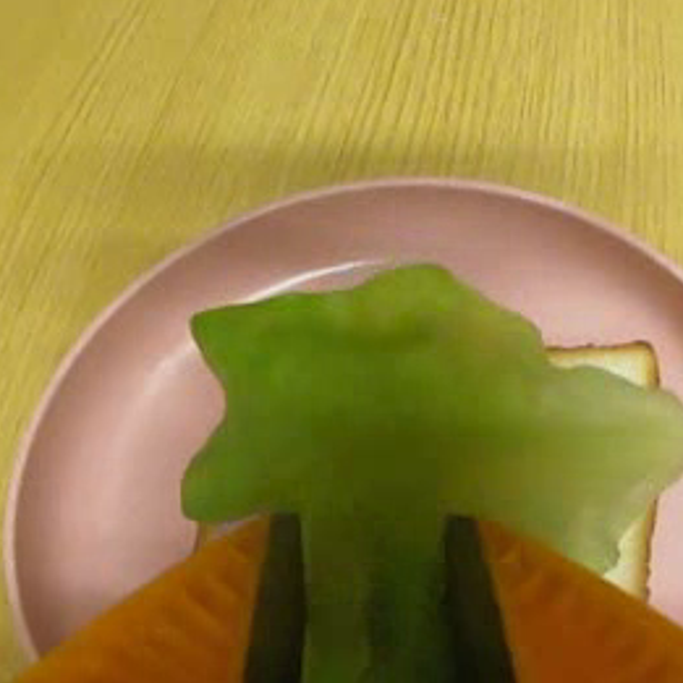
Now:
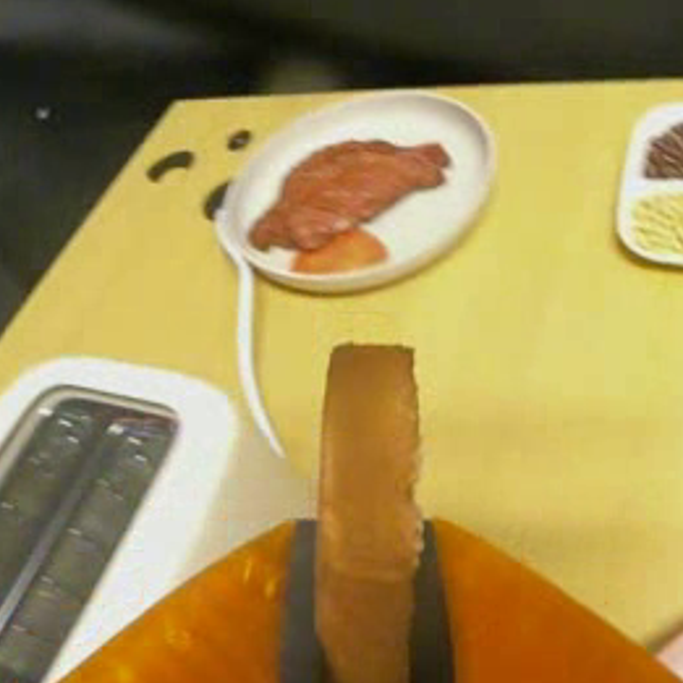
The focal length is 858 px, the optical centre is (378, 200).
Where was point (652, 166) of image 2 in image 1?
out of view
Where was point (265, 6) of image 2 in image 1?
out of view
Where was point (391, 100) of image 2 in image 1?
out of view
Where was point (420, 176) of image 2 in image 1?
out of view
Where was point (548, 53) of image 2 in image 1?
out of view
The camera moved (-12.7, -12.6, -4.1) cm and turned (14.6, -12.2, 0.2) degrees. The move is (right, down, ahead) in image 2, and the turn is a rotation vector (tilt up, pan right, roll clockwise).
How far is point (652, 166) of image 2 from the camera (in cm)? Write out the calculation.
In image 1: out of view, so can't triangulate
Estimated depth: about 54.9 cm
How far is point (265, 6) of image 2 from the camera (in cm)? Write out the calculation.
In image 1: out of view, so can't triangulate
Estimated depth: about 73.6 cm
